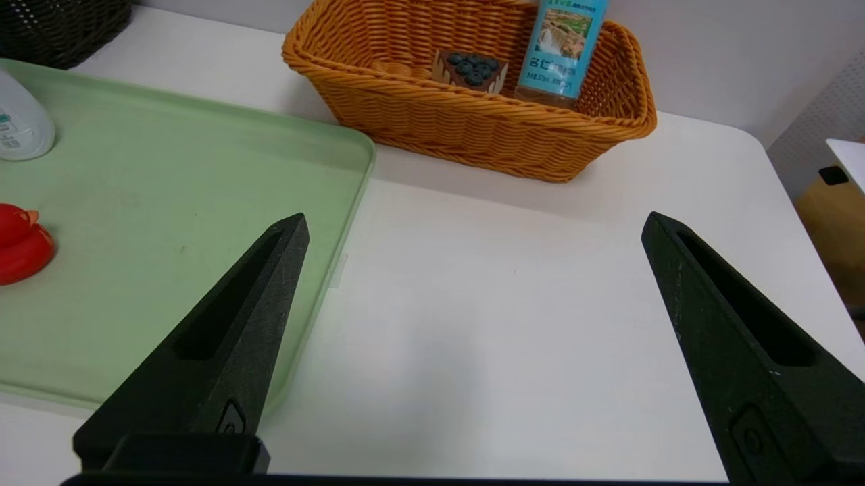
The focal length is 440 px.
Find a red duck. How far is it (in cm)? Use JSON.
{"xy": [20, 244], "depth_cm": 26.4}
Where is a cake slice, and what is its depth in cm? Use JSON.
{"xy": [470, 70], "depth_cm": 38.9}
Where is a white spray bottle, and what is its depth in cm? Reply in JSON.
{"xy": [20, 124], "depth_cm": 32.0}
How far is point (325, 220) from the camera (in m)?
0.336
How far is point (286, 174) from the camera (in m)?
0.361
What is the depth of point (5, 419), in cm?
22.5
